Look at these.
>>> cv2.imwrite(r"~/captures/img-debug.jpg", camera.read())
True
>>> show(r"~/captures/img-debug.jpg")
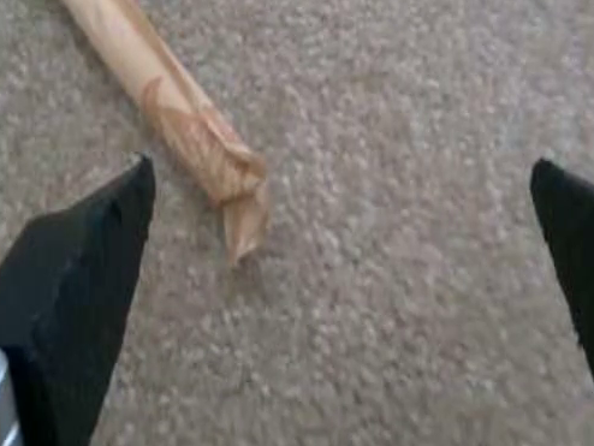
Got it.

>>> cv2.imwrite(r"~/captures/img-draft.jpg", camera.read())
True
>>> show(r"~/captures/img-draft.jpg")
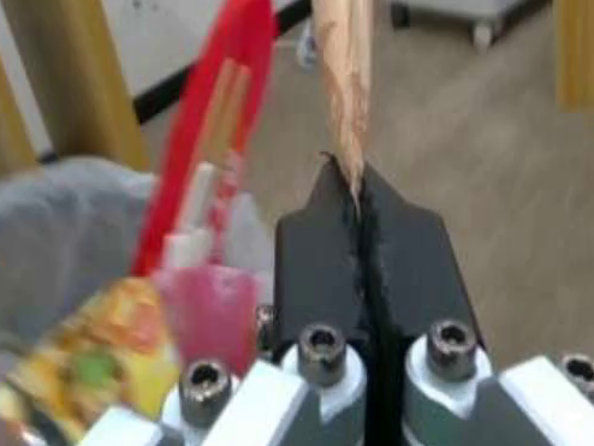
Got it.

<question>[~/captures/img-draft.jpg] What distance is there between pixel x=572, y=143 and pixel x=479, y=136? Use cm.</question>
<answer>14.5</answer>
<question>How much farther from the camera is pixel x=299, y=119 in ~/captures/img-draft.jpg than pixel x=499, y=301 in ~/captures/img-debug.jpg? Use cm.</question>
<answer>101.9</answer>
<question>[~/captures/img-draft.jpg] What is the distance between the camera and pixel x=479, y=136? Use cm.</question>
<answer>96.9</answer>
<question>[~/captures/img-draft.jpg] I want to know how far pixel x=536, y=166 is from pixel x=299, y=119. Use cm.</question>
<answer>48.5</answer>
